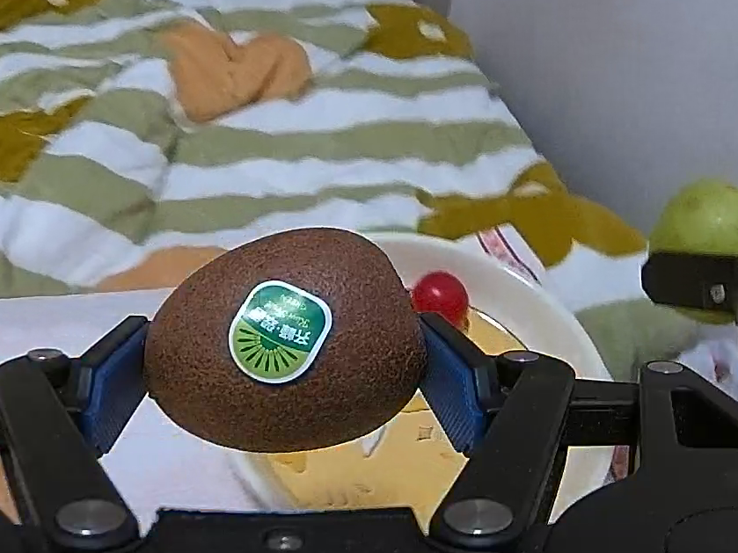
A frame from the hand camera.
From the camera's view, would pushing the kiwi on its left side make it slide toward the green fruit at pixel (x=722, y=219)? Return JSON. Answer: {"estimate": "yes"}
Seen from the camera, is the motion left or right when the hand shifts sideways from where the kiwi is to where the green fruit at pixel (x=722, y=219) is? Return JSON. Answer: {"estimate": "right"}
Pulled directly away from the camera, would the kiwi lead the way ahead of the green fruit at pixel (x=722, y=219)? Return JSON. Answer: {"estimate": "no"}
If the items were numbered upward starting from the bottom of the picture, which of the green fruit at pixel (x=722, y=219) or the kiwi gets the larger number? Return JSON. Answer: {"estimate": "the green fruit"}
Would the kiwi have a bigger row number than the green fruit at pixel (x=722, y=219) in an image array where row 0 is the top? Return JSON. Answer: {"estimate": "yes"}
